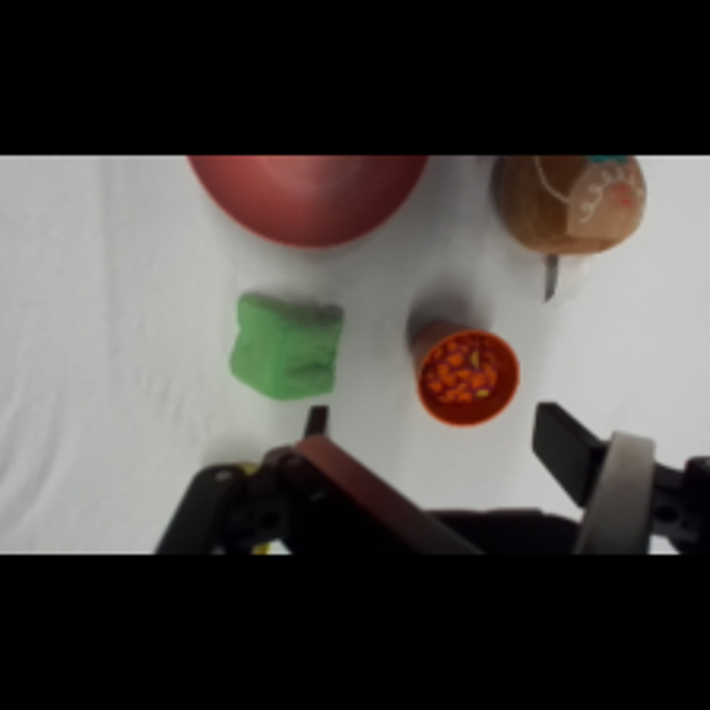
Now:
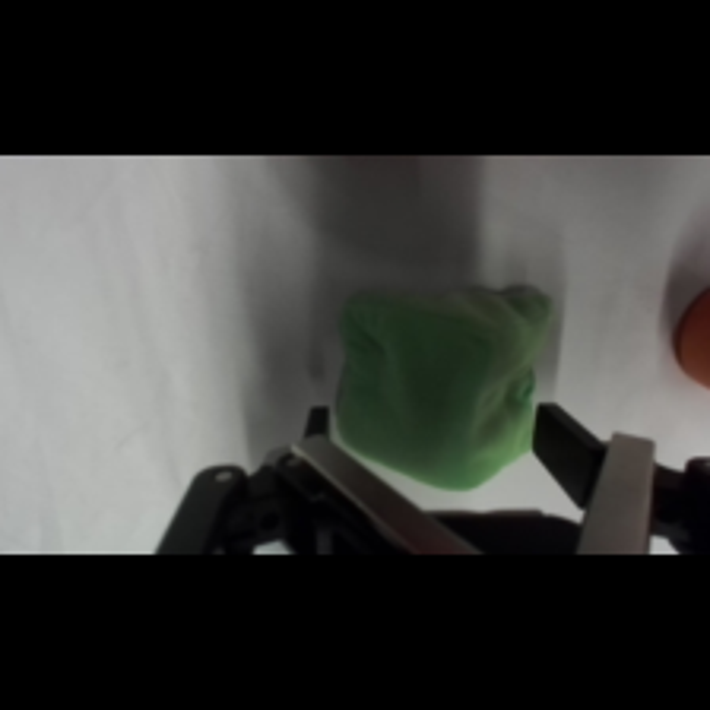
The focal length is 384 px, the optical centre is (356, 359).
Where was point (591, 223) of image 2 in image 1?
[369, 280]
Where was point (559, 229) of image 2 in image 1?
[353, 280]
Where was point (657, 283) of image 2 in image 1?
[402, 316]
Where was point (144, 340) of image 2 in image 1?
[132, 296]
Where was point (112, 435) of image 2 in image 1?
[104, 343]
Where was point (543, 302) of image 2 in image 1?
[339, 314]
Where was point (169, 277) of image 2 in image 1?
[152, 266]
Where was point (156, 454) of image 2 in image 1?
[127, 359]
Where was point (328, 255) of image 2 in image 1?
[235, 271]
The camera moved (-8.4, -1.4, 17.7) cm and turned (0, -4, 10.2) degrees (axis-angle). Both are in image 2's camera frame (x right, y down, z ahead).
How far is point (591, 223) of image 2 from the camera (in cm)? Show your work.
Same point in image 1: (369, 280)
Lens distortion: small
Corrected for the turn = (369, 280) rotated by (0, 4, -10.2) degrees = (382, 276)
Parallax in x = 382 - 591 = -209 px
Pixels from centre = 382 - 356 = 26 px
Depth = (focal length × move right - pixels from centre × move ahead) / parallax = (384 × (-8.4) - 26 × 17.7) / (-209) = (-3225.6 - 460.2) / (-209) = -3685.8 / (-209) = 17.6 cm
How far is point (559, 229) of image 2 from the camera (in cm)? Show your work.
Same point in image 1: (353, 280)
Lens distortion: small
Corrected for the turn = (353, 280) rotated by (0, 4, -10.2) degrees = (366, 279)
Parallax in x = 366 - 559 = -193 px
Pixels from centre = 366 - 356 = 10 px
Depth = (focal length × move right - pixels from centre × move ahead) / parallax = (384 × (-8.4) - 10 × 17.7) / (-193) = (-3225.6 - 177) / (-193) = -3402.6 / (-193) = 17.6 cm
